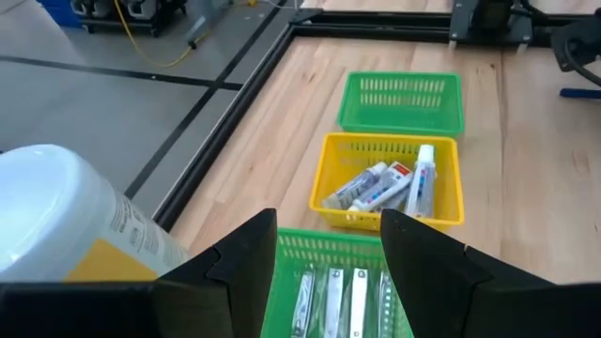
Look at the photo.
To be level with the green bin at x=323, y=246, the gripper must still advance 17.3cm.
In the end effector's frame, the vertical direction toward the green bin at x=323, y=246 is down.
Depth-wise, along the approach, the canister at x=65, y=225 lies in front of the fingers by 5.1cm.
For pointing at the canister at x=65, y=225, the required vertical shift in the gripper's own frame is down.
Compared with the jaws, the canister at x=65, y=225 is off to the left.
